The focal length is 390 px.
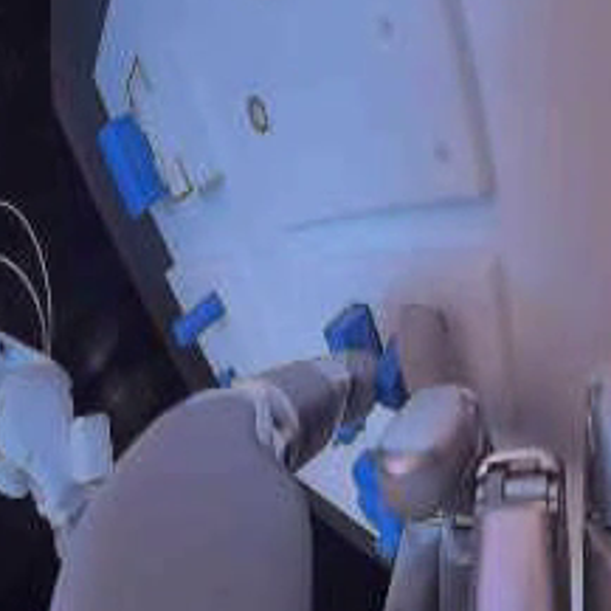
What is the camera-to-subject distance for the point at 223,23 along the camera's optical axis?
0.487ft

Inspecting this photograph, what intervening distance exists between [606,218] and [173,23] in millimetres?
200

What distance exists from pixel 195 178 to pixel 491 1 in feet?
0.548

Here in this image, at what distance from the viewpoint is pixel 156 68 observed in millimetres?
192

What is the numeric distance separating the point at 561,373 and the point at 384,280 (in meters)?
0.070

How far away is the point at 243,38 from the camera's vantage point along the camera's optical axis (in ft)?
0.467

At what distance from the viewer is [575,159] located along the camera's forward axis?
0.076m

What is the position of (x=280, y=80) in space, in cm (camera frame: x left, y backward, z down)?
(1.1, -13.6, -6.7)

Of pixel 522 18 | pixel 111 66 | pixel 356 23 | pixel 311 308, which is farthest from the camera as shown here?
pixel 111 66

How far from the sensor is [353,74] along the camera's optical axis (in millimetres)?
110

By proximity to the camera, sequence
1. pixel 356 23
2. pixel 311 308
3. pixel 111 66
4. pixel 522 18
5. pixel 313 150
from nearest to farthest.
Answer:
pixel 522 18 → pixel 356 23 → pixel 313 150 → pixel 311 308 → pixel 111 66

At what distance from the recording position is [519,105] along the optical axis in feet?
0.272

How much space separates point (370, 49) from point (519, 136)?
0.149ft

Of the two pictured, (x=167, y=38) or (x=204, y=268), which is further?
(x=204, y=268)

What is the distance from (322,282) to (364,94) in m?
0.083

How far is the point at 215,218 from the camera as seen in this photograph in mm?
247

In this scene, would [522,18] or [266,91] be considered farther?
[266,91]

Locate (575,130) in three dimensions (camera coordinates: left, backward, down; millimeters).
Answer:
(-61, -74, -37)

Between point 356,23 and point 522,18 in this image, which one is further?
point 356,23

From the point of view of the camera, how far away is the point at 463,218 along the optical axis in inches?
4.28

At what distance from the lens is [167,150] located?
216 millimetres

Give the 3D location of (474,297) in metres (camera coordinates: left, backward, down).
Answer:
(-0.053, -0.114, -0.004)

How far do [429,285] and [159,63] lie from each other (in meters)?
0.170
